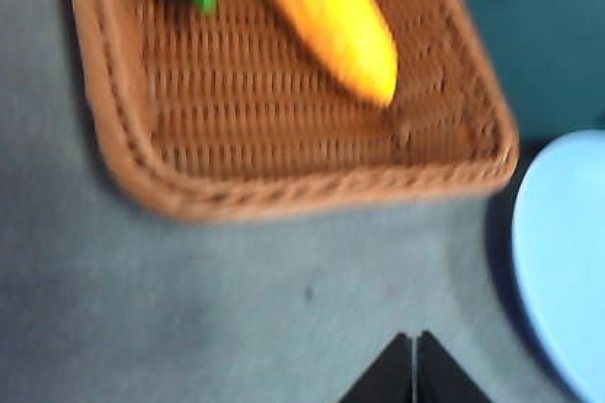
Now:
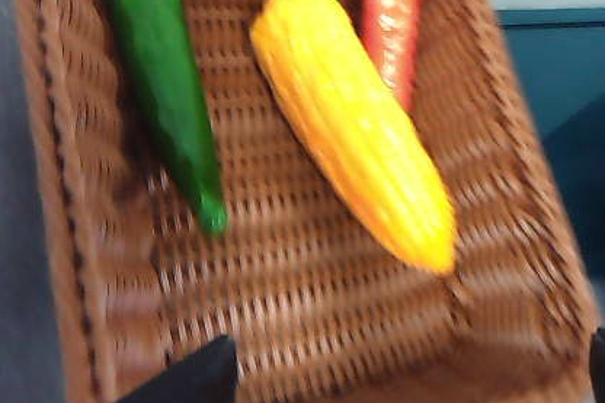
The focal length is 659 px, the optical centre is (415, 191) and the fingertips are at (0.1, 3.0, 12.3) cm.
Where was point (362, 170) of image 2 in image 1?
[321, 6]
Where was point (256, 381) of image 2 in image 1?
[233, 161]
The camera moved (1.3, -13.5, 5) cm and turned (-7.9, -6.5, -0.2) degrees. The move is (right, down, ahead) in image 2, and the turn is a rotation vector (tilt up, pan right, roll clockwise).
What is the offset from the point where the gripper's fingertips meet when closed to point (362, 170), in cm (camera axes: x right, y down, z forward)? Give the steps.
Same point in image 1: (321, 6)
Lens distortion: small
With the camera's turn undone = (321, 6) rotated by (7.9, 6.5, 0.2) degrees = (395, -95)
Parallax in y = -95 - 170 = -265 px
Pixels from centre = -95 - 191 = -286 px
Depth = (focal length * move down - pixels from centre * move ahead) / parallax = (659 * (-13.5) - (-286) * 5) / (-265) = (-8896.5 - (-1430)) / (-265) = -7466.5 / (-265) = 28.2 cm
Right of the camera = (x - centre x) * depth / focal length = (362 - 415) * 28.2 / 659 = -2.3 cm
Down from the camera = (y - centre y) * depth / focal length = (170 - 191) * 28.2 / 659 = -0.9 cm
Offset = (right, down, depth) - fingertips = (-2.3, -0.9, 28.2) - (0.1, 3.0, 12.3) = (-2.4, -3.9, 15.9) cm
Would closing now pinch that exact spot? no
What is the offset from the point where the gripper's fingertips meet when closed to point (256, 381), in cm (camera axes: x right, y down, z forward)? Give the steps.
Same point in image 1: (233, 161)
Lens distortion: small
With the camera's turn undone = (233, 161) rotated by (7.9, 6.5, 0.2) degrees = (310, 70)
Parallax in y = 70 - 381 = -311 px
Pixels from centre = 70 - 191 = -121 px
Depth = (focal length * move down - pixels from centre * move ahead) / parallax = (659 * (-13.5) - (-121) * 5) / (-311) = (-8896.5 - (-605)) / (-311) = -8291.5 / (-311) = 26.7 cm
Right of the camera = (x - centre x) * depth / focal length = (256 - 415) * 26.7 / 659 = -6.4 cm
Down from the camera = (y - centre y) * depth / focal length = (381 - 191) * 26.7 / 659 = 7.7 cm
Offset = (right, down, depth) - fingertips = (-6.4, 7.7, 26.7) - (0.1, 3.0, 12.3) = (-6.5, 4.7, 14.4) cm
Would closing now pinch that exact spot? no
